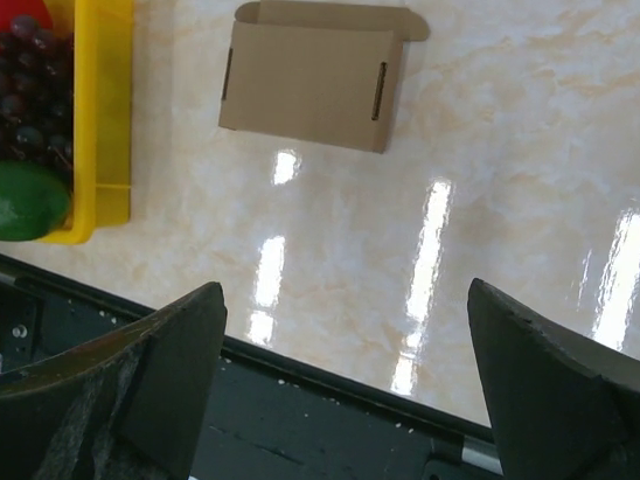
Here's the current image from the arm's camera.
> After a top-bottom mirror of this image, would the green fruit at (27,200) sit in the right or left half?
Left
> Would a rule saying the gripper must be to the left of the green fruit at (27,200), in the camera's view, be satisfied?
No
